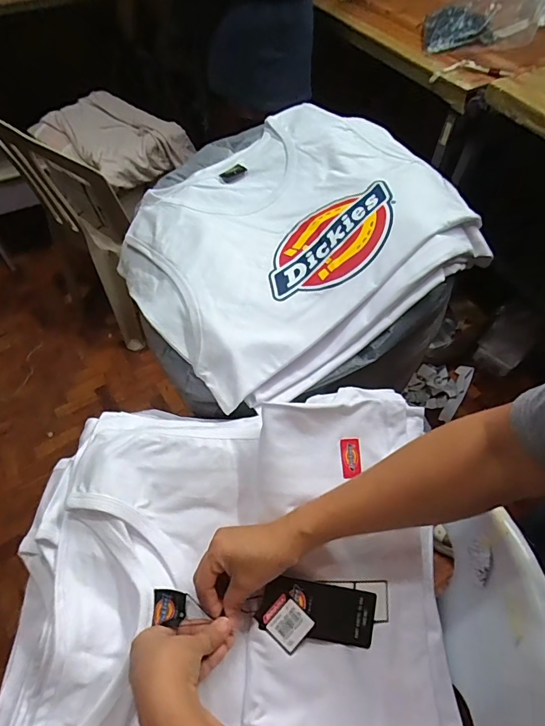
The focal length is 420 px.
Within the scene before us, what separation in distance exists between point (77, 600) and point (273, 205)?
558mm

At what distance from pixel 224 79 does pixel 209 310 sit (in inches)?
32.68

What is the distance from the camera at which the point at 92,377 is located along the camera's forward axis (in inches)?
55.47

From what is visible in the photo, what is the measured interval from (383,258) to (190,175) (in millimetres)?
379

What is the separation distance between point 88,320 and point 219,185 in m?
1.088

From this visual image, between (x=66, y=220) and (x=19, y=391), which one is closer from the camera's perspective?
(x=66, y=220)

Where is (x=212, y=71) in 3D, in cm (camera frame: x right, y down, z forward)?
(-15.1, -74.1, 105.0)

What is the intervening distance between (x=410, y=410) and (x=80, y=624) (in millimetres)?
383

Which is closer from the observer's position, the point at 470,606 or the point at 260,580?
the point at 260,580

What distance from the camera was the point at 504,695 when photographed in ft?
1.252

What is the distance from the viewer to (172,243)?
592 millimetres

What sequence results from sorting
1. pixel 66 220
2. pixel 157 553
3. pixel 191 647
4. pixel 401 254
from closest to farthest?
pixel 191 647 → pixel 157 553 → pixel 401 254 → pixel 66 220

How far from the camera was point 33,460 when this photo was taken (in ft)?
4.125

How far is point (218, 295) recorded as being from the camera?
542 mm

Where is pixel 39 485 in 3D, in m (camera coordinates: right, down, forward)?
(-0.660, 0.346, 1.192)

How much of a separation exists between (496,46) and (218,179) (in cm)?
68.5

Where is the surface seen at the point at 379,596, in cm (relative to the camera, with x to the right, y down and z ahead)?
(10.6, 23.0, 41.8)

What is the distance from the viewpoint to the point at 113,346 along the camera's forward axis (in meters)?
1.445

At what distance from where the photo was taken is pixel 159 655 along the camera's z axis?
1.030 ft

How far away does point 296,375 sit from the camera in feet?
1.730

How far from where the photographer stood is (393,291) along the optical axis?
1.742 feet

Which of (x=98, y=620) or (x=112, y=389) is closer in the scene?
(x=98, y=620)

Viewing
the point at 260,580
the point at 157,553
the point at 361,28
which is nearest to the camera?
the point at 260,580
